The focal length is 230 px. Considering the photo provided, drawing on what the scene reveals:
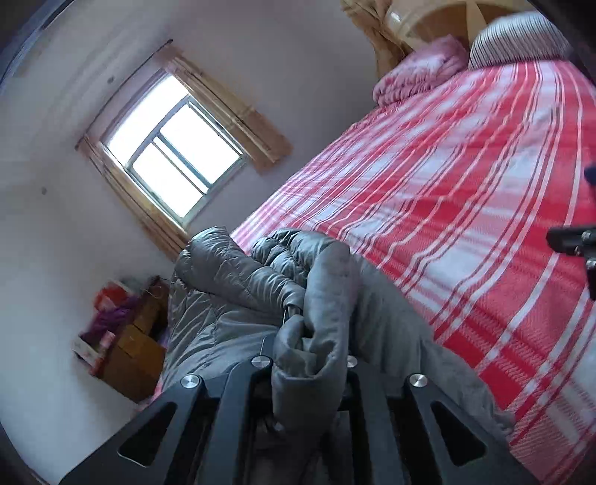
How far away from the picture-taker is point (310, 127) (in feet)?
6.45

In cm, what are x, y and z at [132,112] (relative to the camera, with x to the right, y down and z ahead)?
(-184.0, -157.0, 161.9)

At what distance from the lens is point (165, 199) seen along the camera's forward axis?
6.729ft

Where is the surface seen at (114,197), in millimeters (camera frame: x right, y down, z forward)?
(-1997, -640, 1812)

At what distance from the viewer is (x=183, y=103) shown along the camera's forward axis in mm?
1730

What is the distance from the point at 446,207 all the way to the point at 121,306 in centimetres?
216.7

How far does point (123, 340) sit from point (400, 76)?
94.30 inches

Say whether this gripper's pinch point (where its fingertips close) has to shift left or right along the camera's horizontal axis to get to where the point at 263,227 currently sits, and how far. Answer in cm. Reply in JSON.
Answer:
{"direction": "left", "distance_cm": 14.4}

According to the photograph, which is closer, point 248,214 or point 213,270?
point 213,270

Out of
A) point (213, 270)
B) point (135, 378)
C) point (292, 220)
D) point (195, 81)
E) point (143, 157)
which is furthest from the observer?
point (143, 157)

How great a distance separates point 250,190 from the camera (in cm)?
210.8

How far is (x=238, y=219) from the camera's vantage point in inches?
86.22

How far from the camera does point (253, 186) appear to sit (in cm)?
210.2

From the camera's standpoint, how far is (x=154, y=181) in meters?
1.96

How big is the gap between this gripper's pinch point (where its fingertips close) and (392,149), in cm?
56.3

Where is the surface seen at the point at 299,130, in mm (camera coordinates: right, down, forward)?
(-9, -1203, 1960)

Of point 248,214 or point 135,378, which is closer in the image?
point 135,378

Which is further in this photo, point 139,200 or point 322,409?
point 139,200

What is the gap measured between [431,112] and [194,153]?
84.36 inches

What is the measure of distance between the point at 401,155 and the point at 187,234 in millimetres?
2125

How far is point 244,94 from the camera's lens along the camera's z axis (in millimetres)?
1748

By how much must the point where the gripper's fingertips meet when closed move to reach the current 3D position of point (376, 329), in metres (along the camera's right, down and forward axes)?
(0.047, 0.010, 0.002)

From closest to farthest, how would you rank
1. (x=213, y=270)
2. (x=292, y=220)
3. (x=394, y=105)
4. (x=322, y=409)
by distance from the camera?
1. (x=322, y=409)
2. (x=213, y=270)
3. (x=292, y=220)
4. (x=394, y=105)

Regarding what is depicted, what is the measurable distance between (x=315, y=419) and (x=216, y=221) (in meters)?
2.28

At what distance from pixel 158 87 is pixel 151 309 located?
91.01 inches

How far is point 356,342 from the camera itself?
0.422 feet

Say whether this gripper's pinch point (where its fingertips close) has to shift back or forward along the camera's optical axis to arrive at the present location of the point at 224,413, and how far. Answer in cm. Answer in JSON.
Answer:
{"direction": "back", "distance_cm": 7.4}
